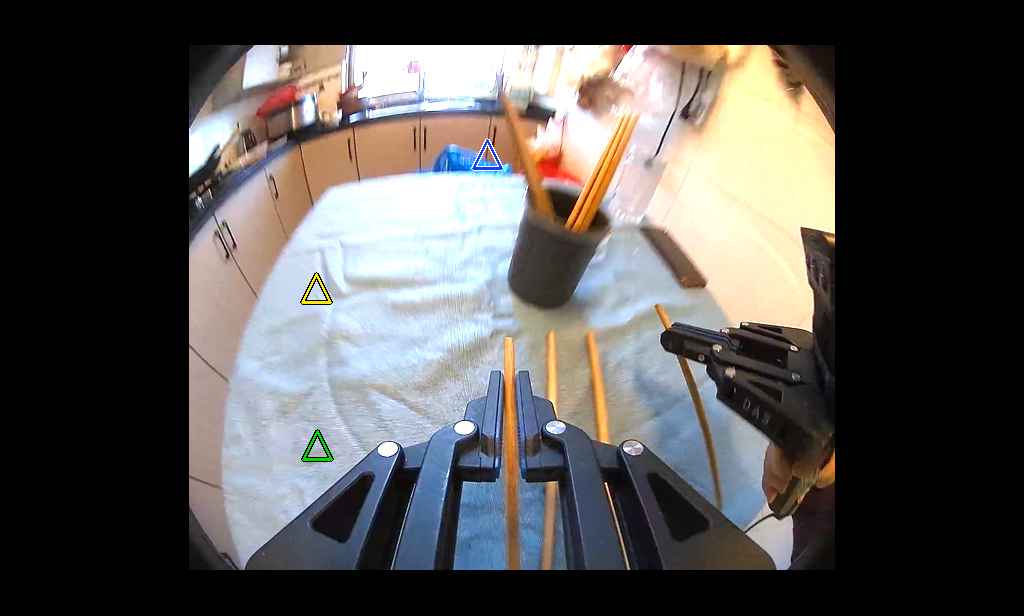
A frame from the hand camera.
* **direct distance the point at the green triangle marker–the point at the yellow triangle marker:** 6.9 inches
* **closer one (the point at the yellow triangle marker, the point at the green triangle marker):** The point at the green triangle marker
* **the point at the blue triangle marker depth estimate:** 45.8 inches
